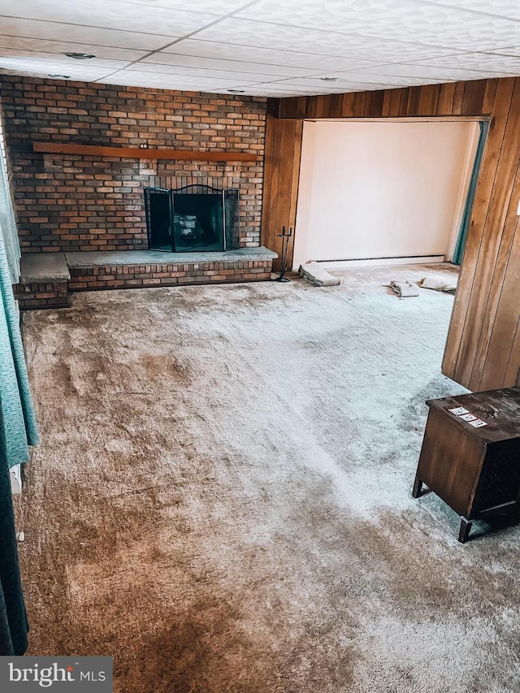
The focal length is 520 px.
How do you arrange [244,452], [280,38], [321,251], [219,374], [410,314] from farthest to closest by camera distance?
[321,251] → [410,314] → [219,374] → [244,452] → [280,38]

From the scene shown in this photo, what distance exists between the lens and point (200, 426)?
130 inches

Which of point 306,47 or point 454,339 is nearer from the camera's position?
point 306,47

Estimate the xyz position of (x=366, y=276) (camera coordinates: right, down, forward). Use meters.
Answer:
(1.46, -0.96, 7.11)

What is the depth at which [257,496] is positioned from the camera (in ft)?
8.88

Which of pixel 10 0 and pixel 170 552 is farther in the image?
pixel 170 552

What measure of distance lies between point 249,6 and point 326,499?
86.4 inches

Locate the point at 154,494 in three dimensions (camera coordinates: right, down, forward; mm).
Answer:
(-544, 765, 2684)

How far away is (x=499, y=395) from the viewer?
273 cm

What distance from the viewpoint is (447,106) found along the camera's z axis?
142 inches

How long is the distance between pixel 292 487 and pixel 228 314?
2819 mm

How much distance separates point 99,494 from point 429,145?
22.1 ft

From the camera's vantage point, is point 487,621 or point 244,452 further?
point 244,452

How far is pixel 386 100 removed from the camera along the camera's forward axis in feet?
13.7

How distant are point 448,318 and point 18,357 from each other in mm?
4555

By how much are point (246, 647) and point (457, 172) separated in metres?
7.47

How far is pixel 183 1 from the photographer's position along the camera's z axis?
60.6 inches

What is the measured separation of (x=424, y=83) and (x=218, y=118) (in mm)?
3249

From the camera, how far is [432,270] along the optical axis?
24.9ft

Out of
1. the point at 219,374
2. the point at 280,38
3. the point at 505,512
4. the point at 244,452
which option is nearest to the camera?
the point at 280,38

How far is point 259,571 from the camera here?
2250 mm

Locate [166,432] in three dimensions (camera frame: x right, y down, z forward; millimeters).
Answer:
(-578, 536, 3227)

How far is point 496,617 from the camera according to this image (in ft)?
6.82
